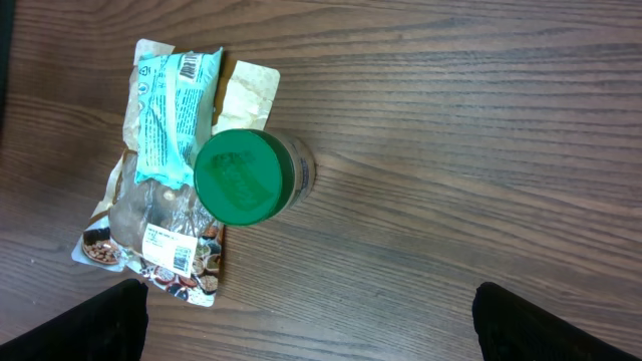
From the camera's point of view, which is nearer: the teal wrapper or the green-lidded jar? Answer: green-lidded jar
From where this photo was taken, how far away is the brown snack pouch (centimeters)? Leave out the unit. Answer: 29.2
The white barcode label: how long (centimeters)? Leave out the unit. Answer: 5.1
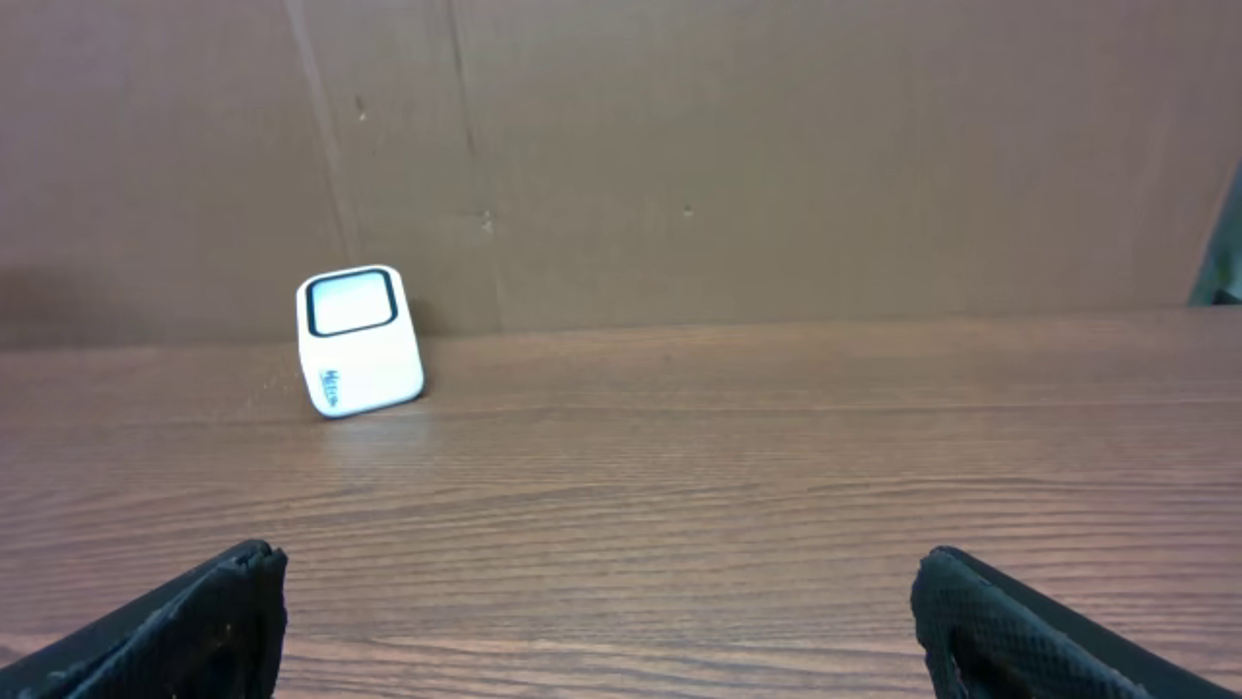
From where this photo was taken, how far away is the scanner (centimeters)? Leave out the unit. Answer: 50.8
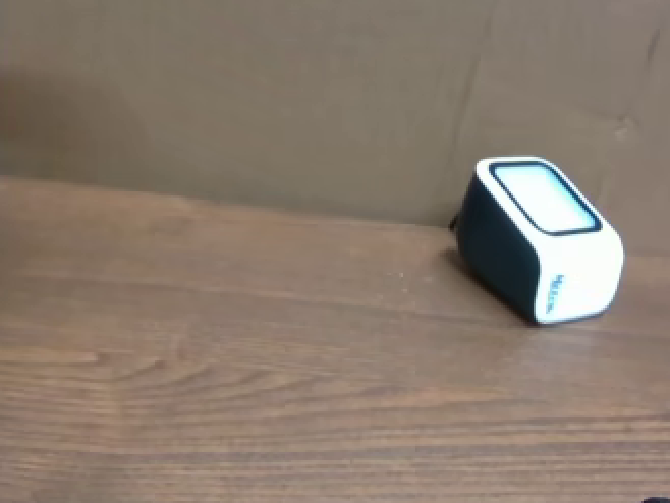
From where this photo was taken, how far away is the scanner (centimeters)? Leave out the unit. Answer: 47.9
